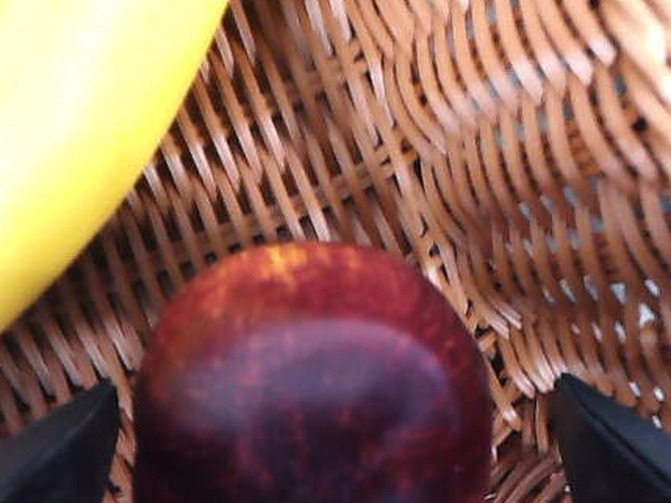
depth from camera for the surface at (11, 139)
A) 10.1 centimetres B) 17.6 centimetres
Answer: A
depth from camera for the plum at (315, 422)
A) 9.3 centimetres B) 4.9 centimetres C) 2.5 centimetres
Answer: A
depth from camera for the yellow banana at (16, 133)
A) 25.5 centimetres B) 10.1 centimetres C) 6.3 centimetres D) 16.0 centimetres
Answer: B
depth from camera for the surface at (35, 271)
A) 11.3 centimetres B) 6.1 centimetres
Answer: A
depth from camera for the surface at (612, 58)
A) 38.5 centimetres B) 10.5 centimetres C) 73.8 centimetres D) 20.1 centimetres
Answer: B
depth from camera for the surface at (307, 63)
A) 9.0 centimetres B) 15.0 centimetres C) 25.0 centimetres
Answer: B
